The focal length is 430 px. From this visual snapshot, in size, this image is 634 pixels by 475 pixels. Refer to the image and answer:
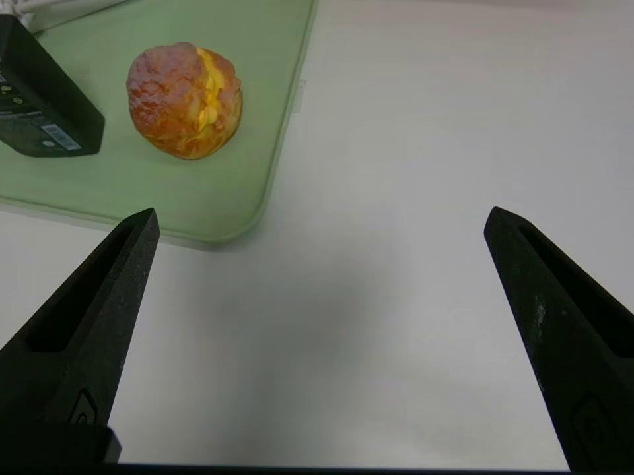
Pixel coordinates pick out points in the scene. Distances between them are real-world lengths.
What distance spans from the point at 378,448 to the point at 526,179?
0.625 ft

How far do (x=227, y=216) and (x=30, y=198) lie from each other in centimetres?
15.1

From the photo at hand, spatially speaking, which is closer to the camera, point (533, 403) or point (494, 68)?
point (533, 403)

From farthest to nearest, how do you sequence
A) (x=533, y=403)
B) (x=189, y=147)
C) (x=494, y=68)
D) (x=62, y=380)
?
1. (x=494, y=68)
2. (x=189, y=147)
3. (x=533, y=403)
4. (x=62, y=380)

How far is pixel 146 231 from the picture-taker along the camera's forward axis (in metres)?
0.107

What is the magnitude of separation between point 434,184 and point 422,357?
0.111 metres

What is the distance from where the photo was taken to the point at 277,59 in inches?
12.63

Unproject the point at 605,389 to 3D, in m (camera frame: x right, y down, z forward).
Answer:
(0.047, 0.025, 0.073)

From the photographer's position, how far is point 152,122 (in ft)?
0.857

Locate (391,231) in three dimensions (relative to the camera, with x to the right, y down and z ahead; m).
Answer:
(0.047, -0.004, 0.279)

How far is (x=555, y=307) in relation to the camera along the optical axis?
0.089 meters

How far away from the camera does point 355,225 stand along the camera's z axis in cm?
28.2

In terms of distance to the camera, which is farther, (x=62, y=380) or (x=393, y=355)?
(x=393, y=355)

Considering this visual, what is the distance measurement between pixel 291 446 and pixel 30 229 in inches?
9.25

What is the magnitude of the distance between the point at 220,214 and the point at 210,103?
0.072 metres

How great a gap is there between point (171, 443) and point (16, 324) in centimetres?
13.6

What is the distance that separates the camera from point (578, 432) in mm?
80

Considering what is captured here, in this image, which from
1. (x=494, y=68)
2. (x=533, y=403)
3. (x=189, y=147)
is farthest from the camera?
(x=494, y=68)

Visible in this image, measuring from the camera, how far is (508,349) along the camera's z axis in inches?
10.06

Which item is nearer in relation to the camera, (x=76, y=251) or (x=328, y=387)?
(x=328, y=387)

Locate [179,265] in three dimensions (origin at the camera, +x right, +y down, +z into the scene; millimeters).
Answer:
(-92, 19, 279)

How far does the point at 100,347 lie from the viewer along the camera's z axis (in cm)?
7.8

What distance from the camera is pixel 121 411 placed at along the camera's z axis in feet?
0.833
